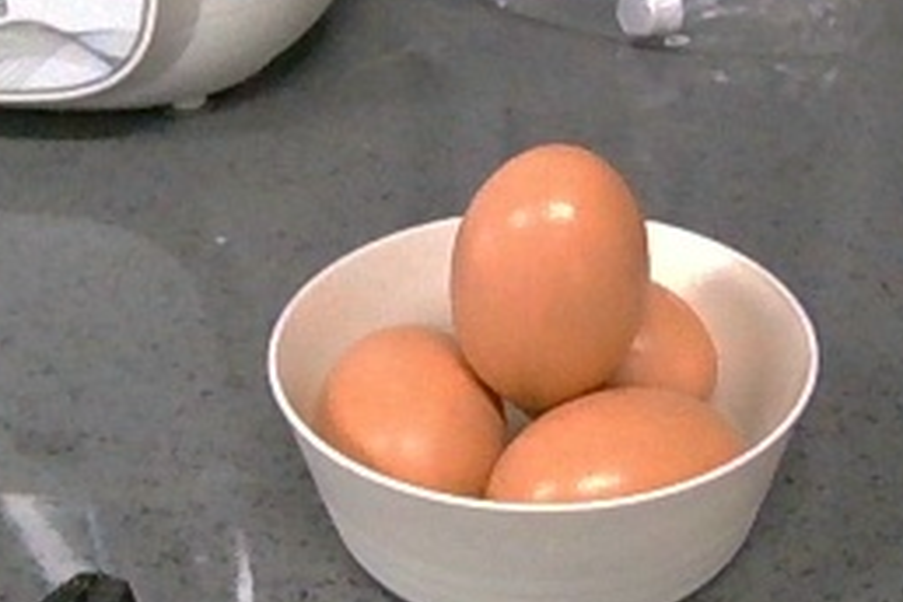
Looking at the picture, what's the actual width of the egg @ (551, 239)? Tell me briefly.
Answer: Just about 4.1 centimetres.
